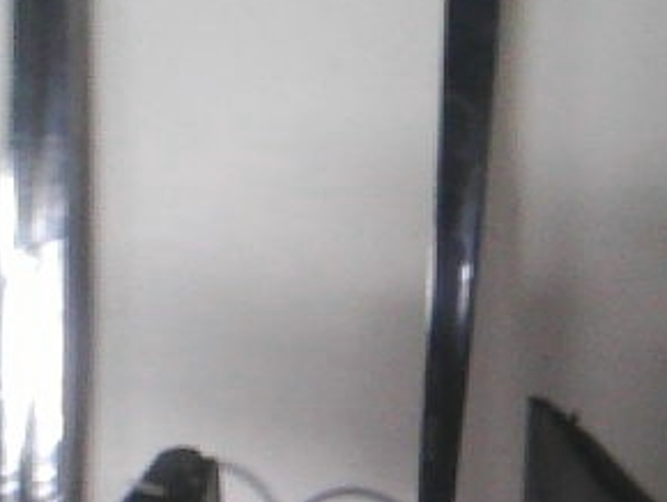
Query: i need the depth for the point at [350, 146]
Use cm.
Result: 16.1 centimetres
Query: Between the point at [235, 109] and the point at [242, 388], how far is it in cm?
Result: 4.1 centimetres
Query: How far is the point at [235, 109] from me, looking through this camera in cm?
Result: 16.4 centimetres
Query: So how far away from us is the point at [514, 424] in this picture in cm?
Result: 16.3 centimetres
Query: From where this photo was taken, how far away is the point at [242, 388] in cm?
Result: 17.0 centimetres
